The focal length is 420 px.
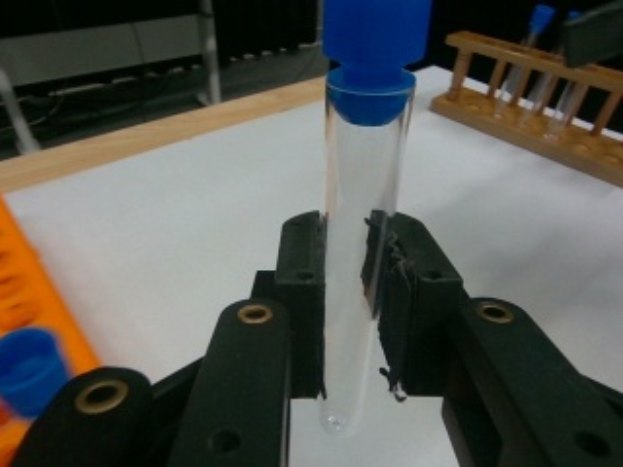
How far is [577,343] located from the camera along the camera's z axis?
0.254m

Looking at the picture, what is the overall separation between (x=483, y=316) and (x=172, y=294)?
235 millimetres

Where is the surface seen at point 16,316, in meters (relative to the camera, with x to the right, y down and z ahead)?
(-0.135, 0.038, 0.191)

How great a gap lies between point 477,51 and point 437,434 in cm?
38.5

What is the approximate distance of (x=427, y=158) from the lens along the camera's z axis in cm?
41.6

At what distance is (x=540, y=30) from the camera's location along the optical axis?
1.306 ft

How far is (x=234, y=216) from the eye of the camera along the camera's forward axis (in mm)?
328

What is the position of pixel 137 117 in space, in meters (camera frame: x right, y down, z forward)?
(-0.744, -0.495, 1.797)

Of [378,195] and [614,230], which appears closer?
[378,195]

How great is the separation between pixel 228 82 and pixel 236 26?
0.347m

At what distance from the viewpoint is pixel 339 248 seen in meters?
0.073

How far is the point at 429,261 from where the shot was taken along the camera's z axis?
7.0 cm

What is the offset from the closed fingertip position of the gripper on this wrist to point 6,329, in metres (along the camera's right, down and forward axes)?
(-0.142, 0.034, 0.069)

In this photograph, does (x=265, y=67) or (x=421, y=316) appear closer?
(x=421, y=316)

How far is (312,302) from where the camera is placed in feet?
0.219

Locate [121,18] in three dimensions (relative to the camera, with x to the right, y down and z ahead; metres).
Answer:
(-0.783, -0.888, 1.731)

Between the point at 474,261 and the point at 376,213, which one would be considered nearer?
the point at 376,213

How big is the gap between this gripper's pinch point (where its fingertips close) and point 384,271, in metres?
0.036

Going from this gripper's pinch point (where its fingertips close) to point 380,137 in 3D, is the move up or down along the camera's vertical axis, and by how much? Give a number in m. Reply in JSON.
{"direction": "up", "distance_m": 0.022}

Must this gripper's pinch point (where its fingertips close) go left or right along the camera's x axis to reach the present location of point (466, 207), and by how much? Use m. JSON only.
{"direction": "right", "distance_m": 0.121}

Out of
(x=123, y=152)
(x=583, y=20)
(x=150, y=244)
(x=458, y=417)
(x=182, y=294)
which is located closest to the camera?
(x=458, y=417)

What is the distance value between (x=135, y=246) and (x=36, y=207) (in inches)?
3.80

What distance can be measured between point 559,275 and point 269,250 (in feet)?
0.678

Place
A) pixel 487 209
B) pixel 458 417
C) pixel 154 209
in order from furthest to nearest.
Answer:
pixel 487 209 > pixel 154 209 > pixel 458 417

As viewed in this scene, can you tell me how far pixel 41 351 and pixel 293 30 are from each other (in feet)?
8.865

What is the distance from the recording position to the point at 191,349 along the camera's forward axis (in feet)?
0.774

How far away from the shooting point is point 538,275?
0.298 metres
